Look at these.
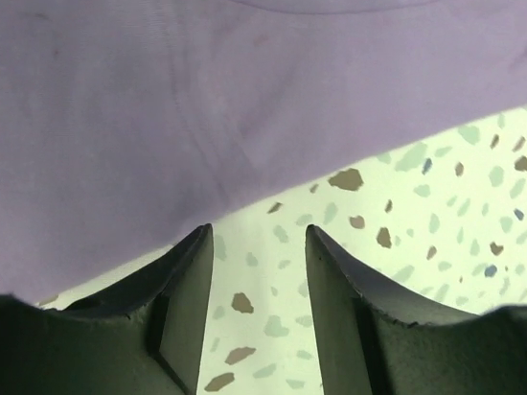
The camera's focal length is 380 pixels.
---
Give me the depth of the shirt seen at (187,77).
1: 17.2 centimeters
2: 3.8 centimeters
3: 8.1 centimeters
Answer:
1: 17.2 centimeters
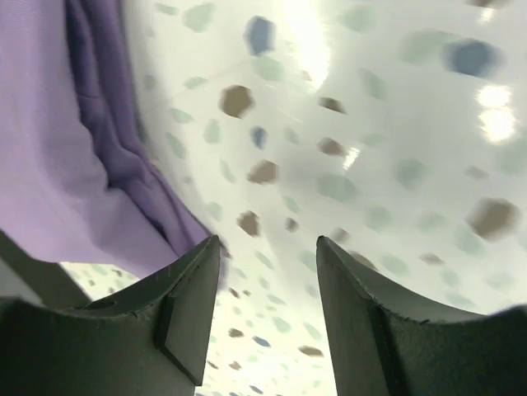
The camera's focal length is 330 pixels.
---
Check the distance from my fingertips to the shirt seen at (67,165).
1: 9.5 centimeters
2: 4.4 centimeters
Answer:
1: 9.5 centimeters
